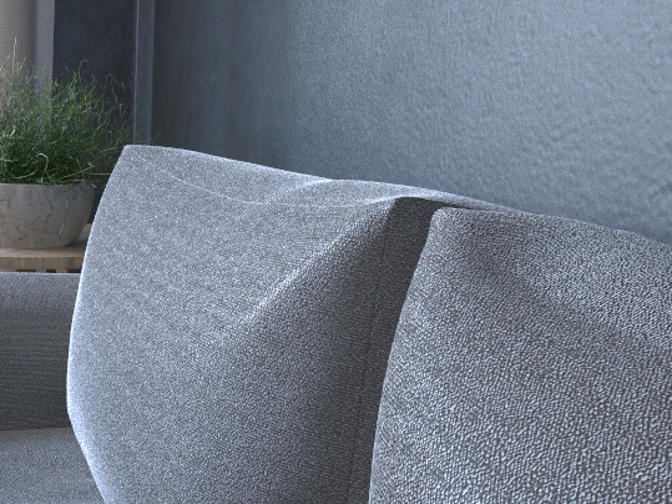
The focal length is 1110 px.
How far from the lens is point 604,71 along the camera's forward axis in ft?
3.25

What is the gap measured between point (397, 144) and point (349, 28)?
233mm

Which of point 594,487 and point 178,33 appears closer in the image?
point 594,487

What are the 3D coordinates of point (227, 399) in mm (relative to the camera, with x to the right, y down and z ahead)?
(-78, 106, 789)

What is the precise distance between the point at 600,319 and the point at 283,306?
11.0 inches

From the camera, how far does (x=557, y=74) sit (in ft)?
3.47

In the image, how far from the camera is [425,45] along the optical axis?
1.31m

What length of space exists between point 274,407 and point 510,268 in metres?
0.24

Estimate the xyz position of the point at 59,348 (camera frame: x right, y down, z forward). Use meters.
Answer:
(-0.38, 0.13, 1.48)

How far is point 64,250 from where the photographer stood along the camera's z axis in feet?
5.97

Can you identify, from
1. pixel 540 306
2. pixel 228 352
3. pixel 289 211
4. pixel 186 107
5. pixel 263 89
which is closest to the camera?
pixel 540 306

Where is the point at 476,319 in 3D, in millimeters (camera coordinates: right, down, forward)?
(68, 33, 537)

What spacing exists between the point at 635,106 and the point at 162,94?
5.83 feet

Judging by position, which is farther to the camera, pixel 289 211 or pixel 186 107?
pixel 186 107

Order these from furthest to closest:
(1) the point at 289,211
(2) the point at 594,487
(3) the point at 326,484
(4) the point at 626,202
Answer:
(4) the point at 626,202 → (1) the point at 289,211 → (3) the point at 326,484 → (2) the point at 594,487

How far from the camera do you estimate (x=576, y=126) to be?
1029mm

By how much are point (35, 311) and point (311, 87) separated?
526 millimetres

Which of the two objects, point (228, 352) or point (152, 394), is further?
point (152, 394)

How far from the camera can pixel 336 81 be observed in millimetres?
1575

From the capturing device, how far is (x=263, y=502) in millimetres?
763

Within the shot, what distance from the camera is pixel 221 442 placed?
0.79 metres

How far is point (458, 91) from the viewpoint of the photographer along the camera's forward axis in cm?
124

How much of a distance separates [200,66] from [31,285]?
0.85 meters
